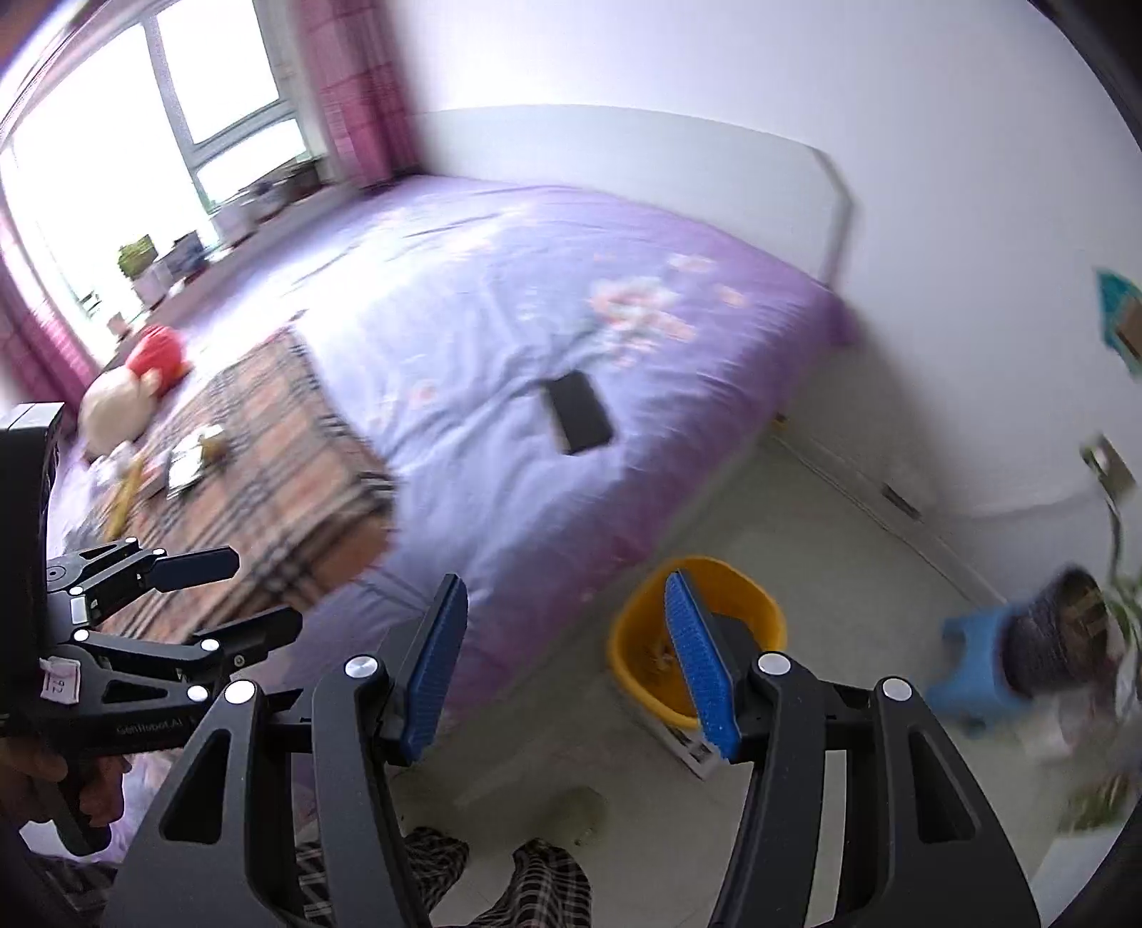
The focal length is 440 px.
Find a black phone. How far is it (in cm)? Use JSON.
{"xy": [579, 410], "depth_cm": 63.0}
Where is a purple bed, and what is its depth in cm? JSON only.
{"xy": [499, 321], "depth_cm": 80.9}
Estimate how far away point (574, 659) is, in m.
0.879
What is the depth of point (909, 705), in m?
0.054
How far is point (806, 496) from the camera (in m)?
1.036
